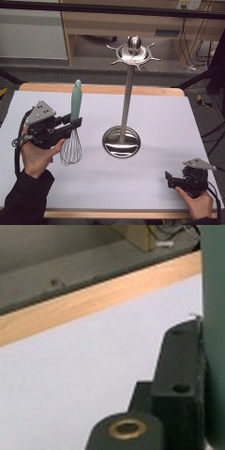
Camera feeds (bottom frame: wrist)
<question>Farther one, the point at column 21, row 240 or the point at column 46, row 378?</question>
<answer>The point at column 21, row 240</answer>
<question>How far is it from the point at column 184, row 244 over to the point at column 46, row 378? A rough figure will do.</question>
<answer>Around 1.6 meters</answer>
<question>What distance is the point at column 73, row 228 from the camera at? A rough figure will do.</question>
<answer>Around 2.0 meters</answer>
